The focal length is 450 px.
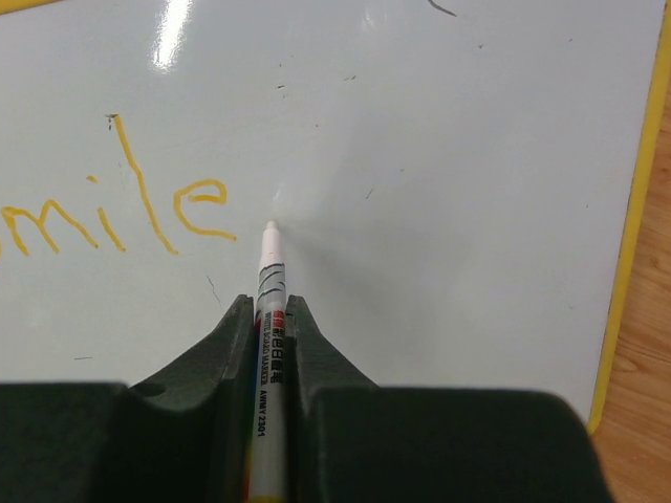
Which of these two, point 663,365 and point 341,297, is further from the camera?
point 663,365

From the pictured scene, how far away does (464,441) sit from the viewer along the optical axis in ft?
0.111

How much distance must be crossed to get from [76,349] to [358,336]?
0.496ft

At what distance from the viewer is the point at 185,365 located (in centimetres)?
8.6

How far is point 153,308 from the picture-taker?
21.8 centimetres

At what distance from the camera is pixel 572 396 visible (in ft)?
0.822

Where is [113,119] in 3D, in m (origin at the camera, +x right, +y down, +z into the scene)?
(-0.089, -0.053, 0.172)

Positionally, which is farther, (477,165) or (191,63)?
(477,165)

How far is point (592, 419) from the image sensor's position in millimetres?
259

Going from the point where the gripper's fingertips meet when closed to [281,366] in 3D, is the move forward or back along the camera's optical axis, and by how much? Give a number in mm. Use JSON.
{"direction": "back", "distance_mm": 42}

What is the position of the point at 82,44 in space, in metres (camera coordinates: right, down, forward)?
(-0.095, -0.078, 0.158)

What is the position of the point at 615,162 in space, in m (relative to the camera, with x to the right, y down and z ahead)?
(0.110, -0.035, 0.188)

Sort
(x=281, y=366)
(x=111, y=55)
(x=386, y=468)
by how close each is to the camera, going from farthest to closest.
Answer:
(x=111, y=55) > (x=281, y=366) > (x=386, y=468)

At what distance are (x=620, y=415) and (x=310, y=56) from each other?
297 mm

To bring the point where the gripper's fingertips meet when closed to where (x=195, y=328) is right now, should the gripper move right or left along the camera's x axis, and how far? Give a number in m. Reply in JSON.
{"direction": "left", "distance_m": 0.051}

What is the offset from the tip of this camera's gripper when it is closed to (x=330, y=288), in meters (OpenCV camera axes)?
(0.018, -0.001, 0.066)

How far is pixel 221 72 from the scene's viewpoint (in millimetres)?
166

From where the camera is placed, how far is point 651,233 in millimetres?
352

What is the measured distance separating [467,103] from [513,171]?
0.115 ft

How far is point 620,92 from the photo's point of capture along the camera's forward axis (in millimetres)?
175

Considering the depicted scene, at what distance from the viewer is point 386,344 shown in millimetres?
230

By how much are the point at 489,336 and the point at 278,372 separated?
15.4 centimetres

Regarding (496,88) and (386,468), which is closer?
(386,468)

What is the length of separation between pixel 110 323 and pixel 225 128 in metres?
0.122

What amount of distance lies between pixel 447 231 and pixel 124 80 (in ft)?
0.478

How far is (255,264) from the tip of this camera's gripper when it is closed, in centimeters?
6.2

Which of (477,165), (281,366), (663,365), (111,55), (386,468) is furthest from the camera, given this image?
(663,365)
